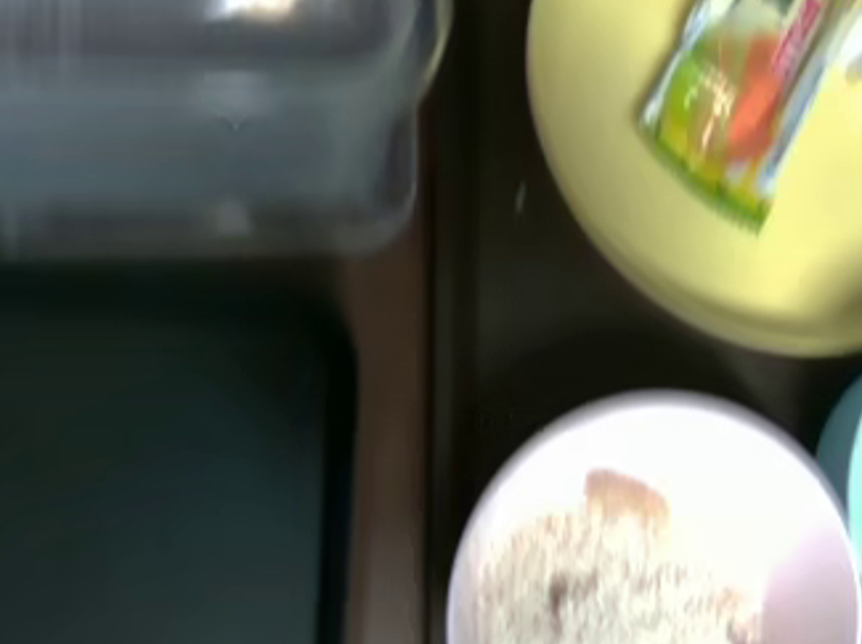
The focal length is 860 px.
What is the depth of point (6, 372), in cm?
25.2
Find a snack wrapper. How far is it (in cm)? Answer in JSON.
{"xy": [722, 112], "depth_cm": 29.4}
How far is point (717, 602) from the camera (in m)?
0.280
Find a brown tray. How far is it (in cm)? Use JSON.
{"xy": [553, 337], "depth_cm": 28.5}
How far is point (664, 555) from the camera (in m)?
0.279
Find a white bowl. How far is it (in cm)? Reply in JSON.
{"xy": [741, 483], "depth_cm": 27.3}
